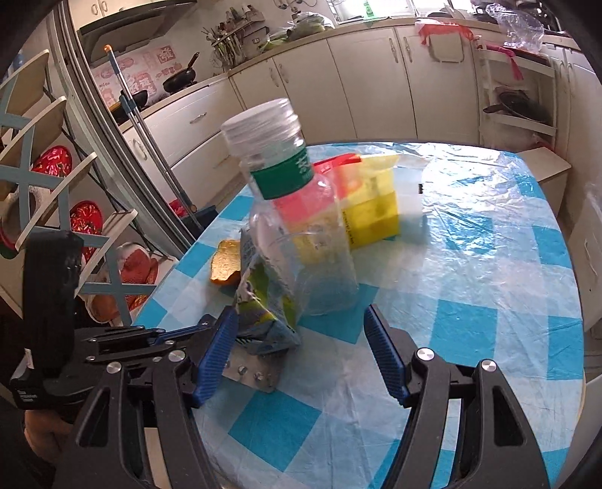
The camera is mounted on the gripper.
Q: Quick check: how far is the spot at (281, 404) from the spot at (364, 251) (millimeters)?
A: 159 millimeters
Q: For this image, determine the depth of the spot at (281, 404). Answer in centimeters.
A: 14.5 centimeters
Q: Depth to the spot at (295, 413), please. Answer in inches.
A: 5.4 inches
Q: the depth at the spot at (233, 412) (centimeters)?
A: 14.8 centimeters
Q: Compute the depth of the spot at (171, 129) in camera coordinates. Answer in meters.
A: 0.999 meters
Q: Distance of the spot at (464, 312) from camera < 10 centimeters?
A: Nope
